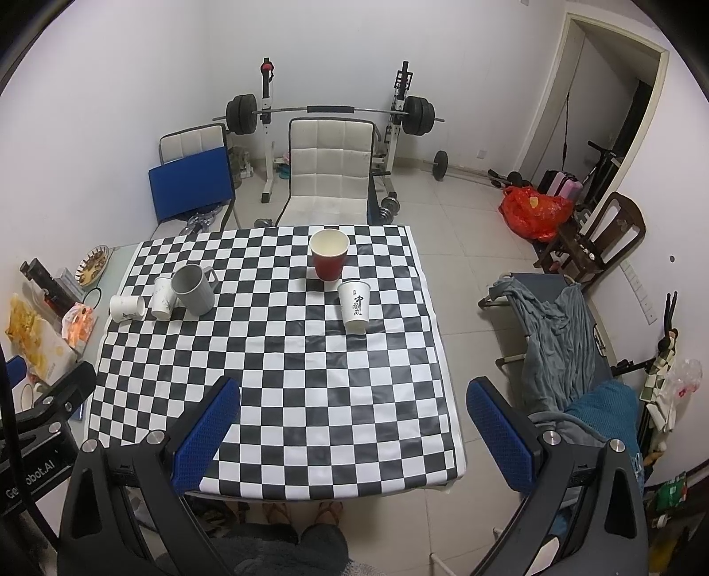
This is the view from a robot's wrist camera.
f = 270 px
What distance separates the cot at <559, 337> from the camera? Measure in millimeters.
1262
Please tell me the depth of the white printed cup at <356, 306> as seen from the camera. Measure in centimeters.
59.1
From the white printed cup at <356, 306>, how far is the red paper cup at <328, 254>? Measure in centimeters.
13.0
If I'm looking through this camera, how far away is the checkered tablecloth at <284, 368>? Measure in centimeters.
56.0
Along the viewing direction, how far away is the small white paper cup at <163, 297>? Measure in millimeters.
564
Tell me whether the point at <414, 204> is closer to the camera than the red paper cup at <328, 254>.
no
